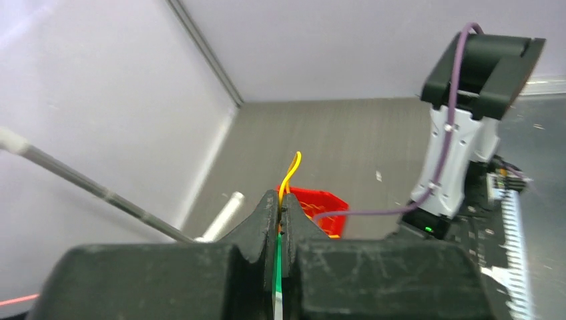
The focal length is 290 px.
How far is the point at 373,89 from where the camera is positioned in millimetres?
908

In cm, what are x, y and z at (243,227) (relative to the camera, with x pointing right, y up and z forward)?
(-1.3, -2.2, 9.7)

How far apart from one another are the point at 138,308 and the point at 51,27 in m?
0.77

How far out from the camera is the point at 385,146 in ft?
2.61

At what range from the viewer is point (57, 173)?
441 millimetres

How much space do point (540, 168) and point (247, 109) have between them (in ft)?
2.85

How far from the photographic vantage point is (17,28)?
53.8 cm

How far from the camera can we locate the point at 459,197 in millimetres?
421

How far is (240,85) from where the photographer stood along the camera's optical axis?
1.07 meters

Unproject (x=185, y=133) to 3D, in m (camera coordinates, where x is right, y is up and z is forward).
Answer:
(-0.309, 0.092, 0.917)

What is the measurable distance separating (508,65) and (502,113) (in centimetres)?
6.3

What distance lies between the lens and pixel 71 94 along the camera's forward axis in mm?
621

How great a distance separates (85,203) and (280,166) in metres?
0.51

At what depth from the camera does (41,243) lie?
58.6 centimetres

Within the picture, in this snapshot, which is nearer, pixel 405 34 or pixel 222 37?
pixel 405 34

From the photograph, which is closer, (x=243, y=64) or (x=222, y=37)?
(x=222, y=37)

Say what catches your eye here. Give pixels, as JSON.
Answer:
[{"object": "cable", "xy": [289, 175]}]

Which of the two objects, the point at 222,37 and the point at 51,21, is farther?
the point at 222,37
